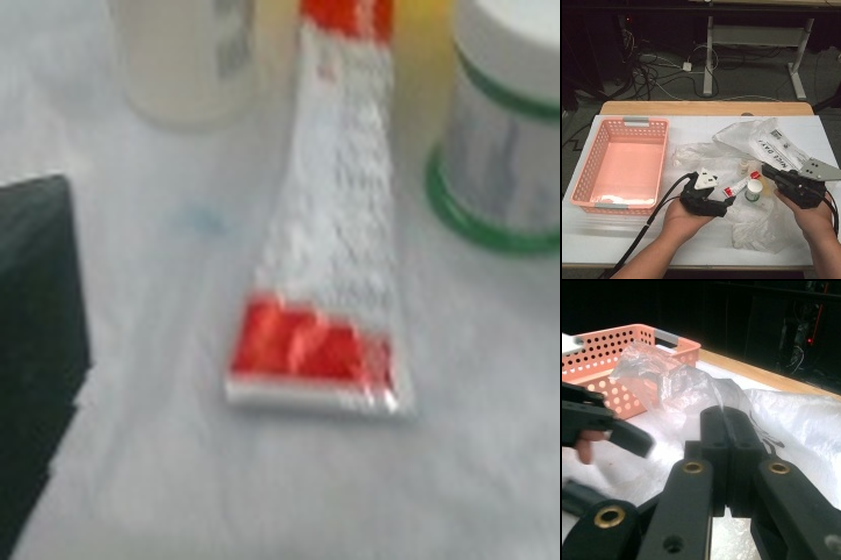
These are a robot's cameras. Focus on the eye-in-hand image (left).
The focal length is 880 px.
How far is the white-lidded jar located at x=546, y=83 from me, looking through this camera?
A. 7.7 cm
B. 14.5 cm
B
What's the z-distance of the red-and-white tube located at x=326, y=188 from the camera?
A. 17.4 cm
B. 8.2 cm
A
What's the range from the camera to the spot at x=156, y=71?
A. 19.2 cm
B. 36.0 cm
A
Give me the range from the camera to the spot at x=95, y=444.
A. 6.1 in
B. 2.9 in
A
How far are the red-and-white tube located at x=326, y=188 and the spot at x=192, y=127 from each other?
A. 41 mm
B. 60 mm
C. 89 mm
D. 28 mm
A
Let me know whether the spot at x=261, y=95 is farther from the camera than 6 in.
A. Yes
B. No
A
